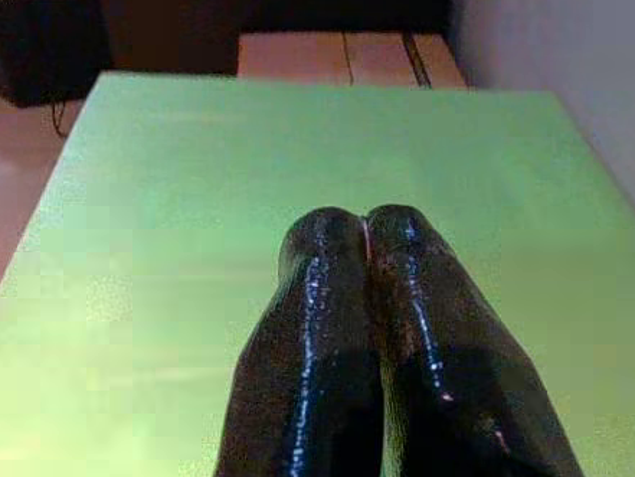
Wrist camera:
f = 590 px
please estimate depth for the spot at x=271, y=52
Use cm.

about 81.3 centimeters

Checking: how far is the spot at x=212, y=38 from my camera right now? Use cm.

about 86.6 centimeters

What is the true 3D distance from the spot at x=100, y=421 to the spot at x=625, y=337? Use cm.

about 30.9 centimeters

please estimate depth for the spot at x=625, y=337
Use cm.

about 36.4 centimeters

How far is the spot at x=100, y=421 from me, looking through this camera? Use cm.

about 30.5 centimeters

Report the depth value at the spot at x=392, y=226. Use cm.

about 8.7 centimeters

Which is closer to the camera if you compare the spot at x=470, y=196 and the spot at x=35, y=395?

the spot at x=35, y=395

